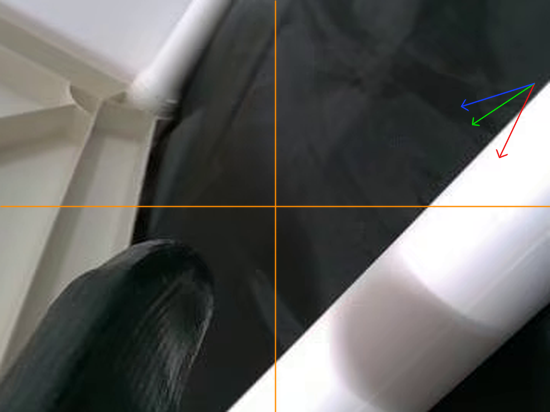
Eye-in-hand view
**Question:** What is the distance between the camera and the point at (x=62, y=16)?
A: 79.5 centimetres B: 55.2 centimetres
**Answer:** B

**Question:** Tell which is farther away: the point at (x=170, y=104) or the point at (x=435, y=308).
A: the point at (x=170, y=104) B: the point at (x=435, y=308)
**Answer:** A

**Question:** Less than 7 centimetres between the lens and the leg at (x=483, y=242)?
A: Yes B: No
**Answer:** B

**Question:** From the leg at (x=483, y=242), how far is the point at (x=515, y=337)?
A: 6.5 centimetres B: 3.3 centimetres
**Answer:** B

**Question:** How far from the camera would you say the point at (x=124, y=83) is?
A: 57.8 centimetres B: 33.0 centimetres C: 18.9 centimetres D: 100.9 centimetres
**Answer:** A

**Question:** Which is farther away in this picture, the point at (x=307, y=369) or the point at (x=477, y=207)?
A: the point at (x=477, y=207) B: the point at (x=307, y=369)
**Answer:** B

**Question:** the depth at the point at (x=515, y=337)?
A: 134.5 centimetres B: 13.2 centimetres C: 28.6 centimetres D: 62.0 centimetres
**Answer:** B

